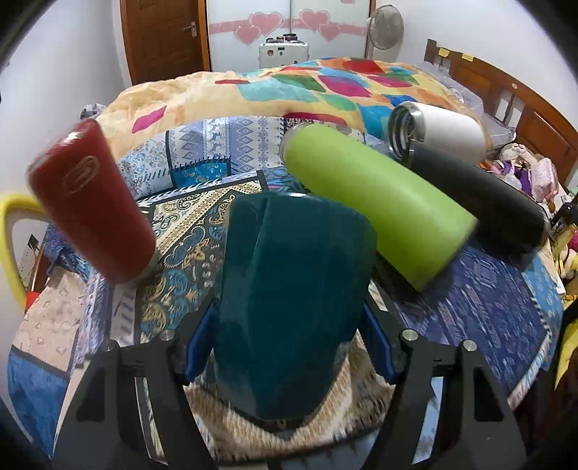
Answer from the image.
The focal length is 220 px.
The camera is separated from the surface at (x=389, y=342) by 70 mm.
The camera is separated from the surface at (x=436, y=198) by 116 mm.
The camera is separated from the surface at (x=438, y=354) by 61 mm.
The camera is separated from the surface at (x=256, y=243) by 78 mm.
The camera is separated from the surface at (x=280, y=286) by 73 mm.
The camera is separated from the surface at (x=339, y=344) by 82 mm.
